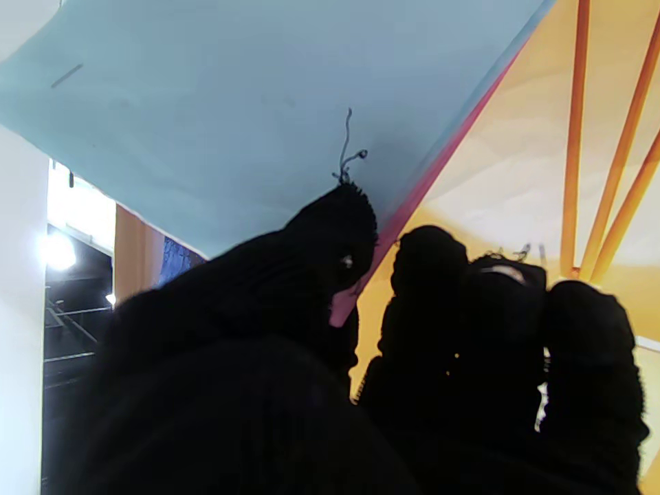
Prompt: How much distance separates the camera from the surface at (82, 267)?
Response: 4256 millimetres.

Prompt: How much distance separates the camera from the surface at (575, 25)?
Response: 403 millimetres.

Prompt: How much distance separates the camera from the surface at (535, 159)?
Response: 410 millimetres.

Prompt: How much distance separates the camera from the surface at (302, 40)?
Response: 149 millimetres.

